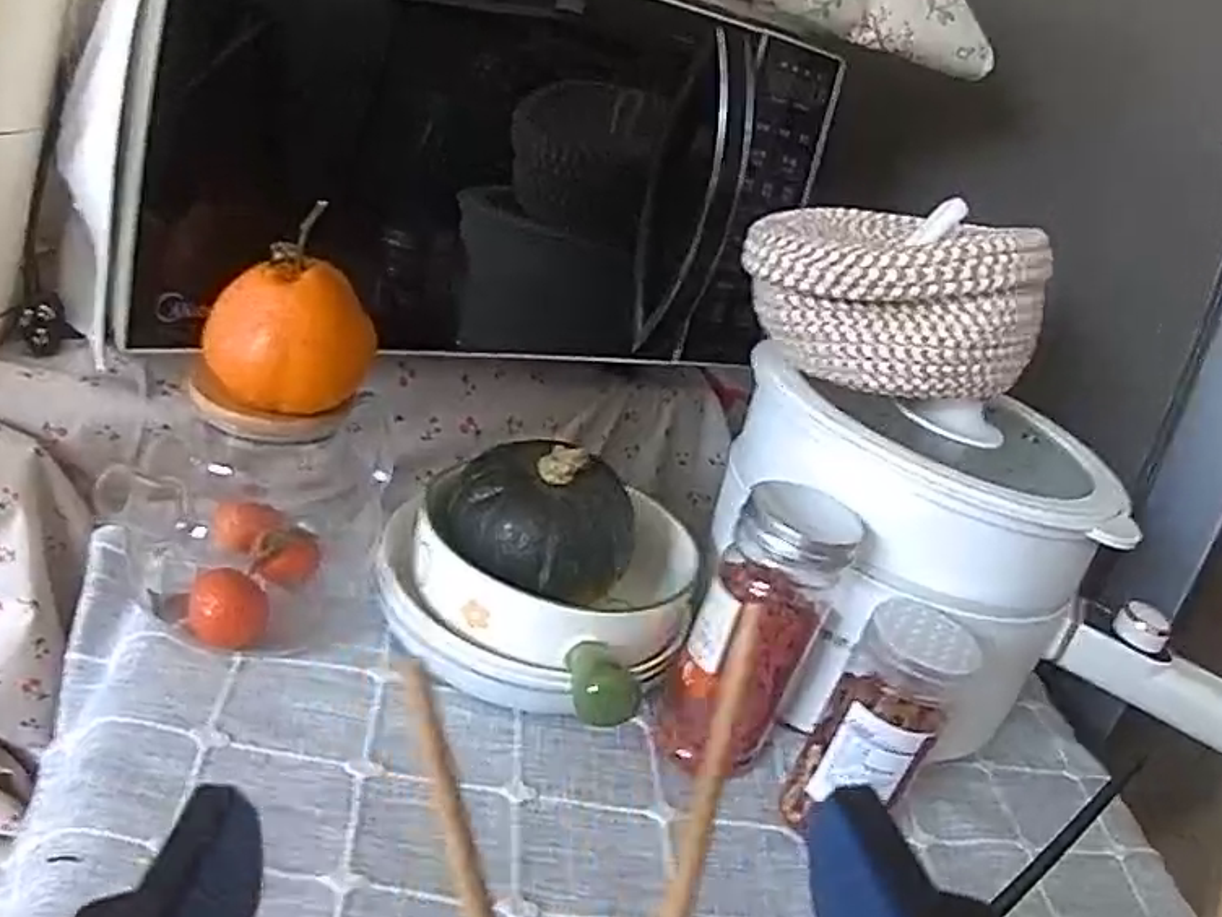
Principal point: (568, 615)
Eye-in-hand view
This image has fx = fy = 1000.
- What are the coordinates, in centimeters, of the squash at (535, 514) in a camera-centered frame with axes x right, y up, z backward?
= (0.2, 1.8, -50.1)
